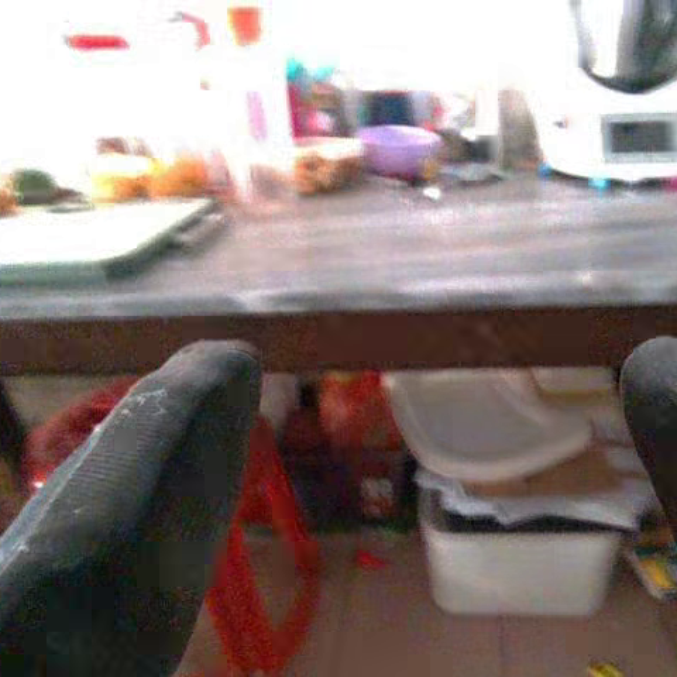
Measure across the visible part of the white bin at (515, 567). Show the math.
True size ≈ 30.6 cm
Opposite edges: (427, 549), (606, 587)
Size in pixels = √((606 - 427)² + (587 - 549)²) = 183 px
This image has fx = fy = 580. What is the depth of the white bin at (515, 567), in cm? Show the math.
Depth = focal length · true size / size in pixels = 580 · 30.6 / 183 = 97.0 cm
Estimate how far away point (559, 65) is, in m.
0.86
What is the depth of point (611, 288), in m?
0.48
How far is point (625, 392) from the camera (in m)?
0.10
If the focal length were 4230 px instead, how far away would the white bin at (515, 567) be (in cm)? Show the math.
Depth = focal length · true size / size in pixels = 4230 · 30.6 / 183 = 707.3 cm
